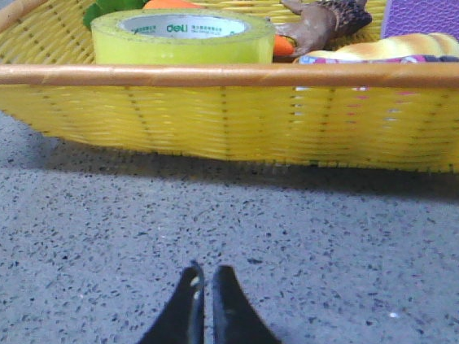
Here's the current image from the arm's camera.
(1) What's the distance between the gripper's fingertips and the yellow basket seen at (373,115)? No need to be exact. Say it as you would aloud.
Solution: four inches
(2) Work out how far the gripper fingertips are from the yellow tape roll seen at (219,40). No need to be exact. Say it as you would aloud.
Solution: six inches
